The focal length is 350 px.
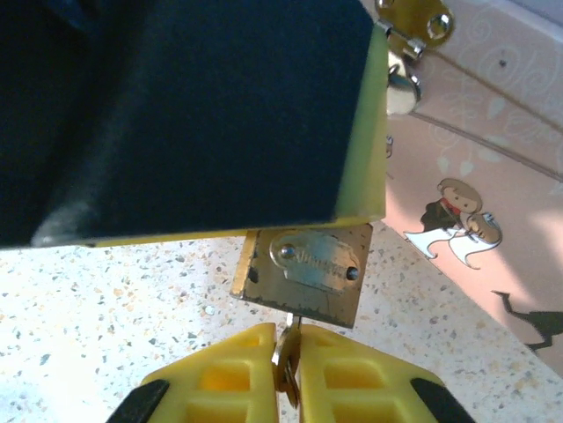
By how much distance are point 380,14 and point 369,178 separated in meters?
0.07

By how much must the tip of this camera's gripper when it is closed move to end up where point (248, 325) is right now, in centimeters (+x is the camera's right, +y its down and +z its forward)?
(-1.7, 1.6, 6.4)

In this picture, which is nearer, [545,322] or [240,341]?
[240,341]

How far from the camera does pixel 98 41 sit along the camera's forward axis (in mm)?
39

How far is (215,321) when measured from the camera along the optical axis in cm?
15.9

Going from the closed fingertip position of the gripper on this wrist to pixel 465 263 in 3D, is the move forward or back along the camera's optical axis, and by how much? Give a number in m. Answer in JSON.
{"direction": "forward", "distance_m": 0.029}

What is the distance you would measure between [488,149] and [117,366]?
0.17 metres

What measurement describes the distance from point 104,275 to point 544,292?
180mm

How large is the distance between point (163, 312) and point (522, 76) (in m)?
0.16

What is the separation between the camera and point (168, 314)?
0.16 meters

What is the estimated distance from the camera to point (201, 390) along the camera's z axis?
61mm

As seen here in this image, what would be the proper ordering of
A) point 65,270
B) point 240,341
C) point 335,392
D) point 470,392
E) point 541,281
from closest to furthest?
point 335,392
point 240,341
point 541,281
point 470,392
point 65,270

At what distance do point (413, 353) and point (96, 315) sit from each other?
146mm

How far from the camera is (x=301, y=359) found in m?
0.07

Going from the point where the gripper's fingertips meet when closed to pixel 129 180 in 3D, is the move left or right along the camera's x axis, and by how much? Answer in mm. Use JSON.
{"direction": "left", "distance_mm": 17}

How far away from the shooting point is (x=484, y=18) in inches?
2.98

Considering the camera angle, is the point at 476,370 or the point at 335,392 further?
the point at 476,370

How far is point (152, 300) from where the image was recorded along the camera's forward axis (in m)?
0.16

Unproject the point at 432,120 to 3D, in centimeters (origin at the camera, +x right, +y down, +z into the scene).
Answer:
(4.4, -2.8, 10.0)

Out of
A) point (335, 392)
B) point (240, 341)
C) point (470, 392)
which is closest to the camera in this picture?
point (335, 392)

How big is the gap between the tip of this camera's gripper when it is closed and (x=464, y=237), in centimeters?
6.9

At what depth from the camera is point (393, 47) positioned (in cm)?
9.5

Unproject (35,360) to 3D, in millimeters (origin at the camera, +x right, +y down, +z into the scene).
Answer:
(-111, 66, 153)

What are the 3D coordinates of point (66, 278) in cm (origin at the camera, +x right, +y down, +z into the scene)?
(-10.7, 3.2, 16.9)

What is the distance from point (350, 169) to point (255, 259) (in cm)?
2.8

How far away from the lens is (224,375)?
0.07 metres

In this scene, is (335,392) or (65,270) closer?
(335,392)
